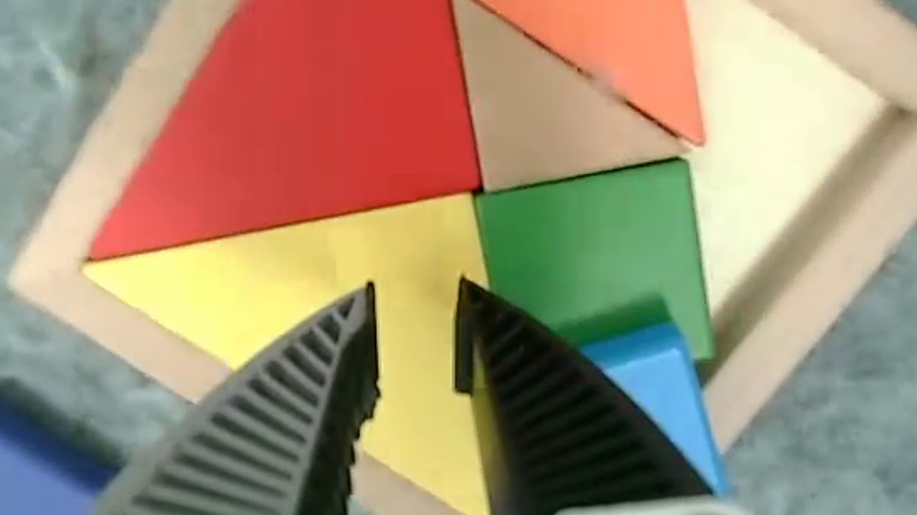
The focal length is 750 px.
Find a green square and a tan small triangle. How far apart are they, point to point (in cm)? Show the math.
Green square: at (596, 241), depth ≈ 12.5 cm
Tan small triangle: at (537, 119), depth ≈ 12.2 cm
Offset in the image plane ≈ 2.2 cm
Depth offset = 12.5 − 12.2 = 0.3 cm
Total distance = √(offset in the image plane² + depth offset²) = √(2.2² + 0.3²) = 2.2 cm
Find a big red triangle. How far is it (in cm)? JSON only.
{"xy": [322, 84], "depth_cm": 12.2}
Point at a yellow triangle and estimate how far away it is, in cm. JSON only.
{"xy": [255, 285], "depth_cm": 12.9}
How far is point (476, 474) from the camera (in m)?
0.13
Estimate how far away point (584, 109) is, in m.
0.12
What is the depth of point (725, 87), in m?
0.13
